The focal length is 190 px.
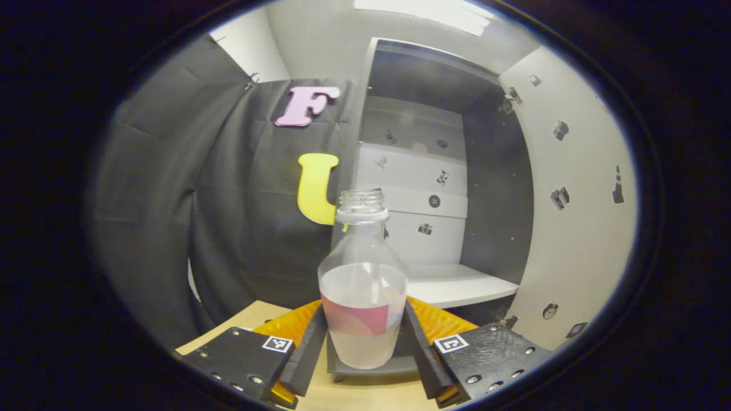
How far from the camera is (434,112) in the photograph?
617 mm

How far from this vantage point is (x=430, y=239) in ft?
1.802

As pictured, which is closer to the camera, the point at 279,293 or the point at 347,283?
the point at 347,283

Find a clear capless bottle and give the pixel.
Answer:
(364, 285)

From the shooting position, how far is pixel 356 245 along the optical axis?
0.334 ft

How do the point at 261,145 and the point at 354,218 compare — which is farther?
the point at 261,145

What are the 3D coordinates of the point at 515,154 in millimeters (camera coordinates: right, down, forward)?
(387, -153, 327)

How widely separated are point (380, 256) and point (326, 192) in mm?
663

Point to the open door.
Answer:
(577,200)

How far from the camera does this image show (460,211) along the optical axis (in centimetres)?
56.5

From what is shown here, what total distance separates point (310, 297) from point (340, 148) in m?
0.775

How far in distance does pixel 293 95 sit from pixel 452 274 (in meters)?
1.268

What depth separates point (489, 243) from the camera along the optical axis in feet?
1.364

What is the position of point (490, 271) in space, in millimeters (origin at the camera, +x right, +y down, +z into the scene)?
(341, 194, 374)

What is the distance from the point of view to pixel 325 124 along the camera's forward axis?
84.1 cm

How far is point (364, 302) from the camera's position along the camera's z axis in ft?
0.297

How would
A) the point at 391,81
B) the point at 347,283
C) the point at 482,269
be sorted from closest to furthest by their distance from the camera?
the point at 347,283, the point at 482,269, the point at 391,81

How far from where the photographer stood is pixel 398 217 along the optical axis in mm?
551

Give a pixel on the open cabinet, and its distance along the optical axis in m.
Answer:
(433,188), 0.574 m

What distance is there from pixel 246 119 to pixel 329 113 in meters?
0.504
